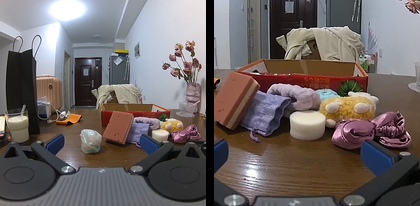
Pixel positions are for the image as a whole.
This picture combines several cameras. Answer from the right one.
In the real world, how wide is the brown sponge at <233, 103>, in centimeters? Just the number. 9.8
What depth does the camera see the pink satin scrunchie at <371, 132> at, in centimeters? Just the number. 28.9
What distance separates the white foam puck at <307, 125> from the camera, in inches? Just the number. 12.4
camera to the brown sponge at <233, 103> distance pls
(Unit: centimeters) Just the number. 34.0
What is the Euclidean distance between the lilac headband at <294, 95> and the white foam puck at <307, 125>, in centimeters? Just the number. 6.6
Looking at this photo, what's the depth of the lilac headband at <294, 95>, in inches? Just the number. 14.1
